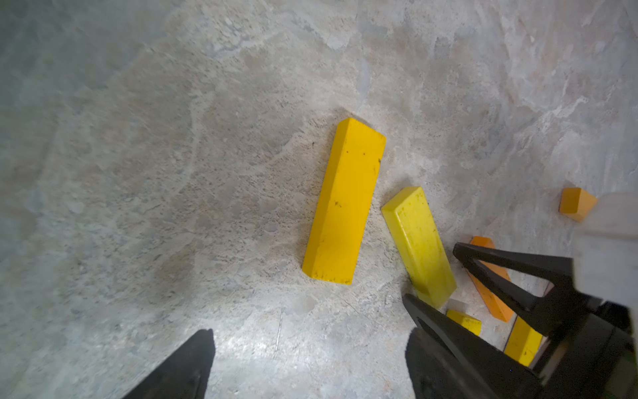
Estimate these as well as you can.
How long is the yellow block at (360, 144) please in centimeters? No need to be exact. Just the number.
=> 9
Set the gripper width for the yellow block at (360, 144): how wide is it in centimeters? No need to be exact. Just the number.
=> 3
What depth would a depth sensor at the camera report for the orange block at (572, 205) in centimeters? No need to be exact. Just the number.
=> 26
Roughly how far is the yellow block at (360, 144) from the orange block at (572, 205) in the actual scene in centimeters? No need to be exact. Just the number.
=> 31
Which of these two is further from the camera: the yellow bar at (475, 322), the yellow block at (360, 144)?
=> yellow bar
